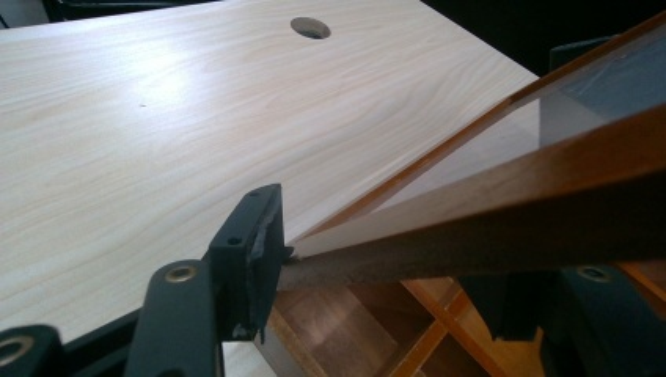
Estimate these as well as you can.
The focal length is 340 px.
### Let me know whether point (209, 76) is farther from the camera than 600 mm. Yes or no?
No.

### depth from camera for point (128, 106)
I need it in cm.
Somewhere near 26.7 cm.

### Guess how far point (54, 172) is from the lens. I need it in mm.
I'd say 219 mm.

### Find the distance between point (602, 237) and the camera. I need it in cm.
The camera is 3.9 cm from point (602, 237).

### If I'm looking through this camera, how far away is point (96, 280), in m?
Looks like 0.185 m.

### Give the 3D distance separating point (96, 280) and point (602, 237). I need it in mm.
I get 222 mm.

